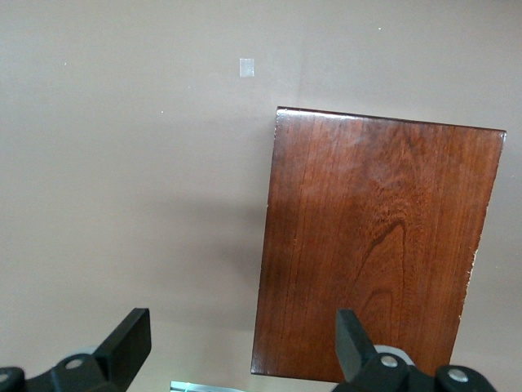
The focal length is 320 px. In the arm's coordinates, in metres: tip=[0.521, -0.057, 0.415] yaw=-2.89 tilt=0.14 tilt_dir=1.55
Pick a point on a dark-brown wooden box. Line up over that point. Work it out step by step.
Dark-brown wooden box: pixel (378, 200)
Where the gripper would land: (266, 182)
Offset right in the picture ~ 0.135 m
Offset up in the picture ~ 0.012 m, after correcting for the viewing angle (in raw pixels, the point is below the landing spot)
Picture right, in the arm's axes = (cos(yaw), sin(yaw)) = (cos(-2.89), sin(-2.89)) = (-0.969, -0.249)
Picture up, in the arm's axes = (-sin(yaw), cos(yaw)) = (0.249, -0.969)
Move = offset right * picture right + offset up * picture up = 0.135 * (-0.969, -0.249) + 0.012 * (0.249, -0.969) = (-0.128, -0.045) m
Goal = tip + move = (0.521, -0.057) + (-0.128, -0.045) = (0.393, -0.102) m
Distance to move = sqrt((-0.128)**2 + (-0.045)**2) = 0.136 m
Lined up to begin with (within 0.02 m)? 0.136 >= 0.02, so no
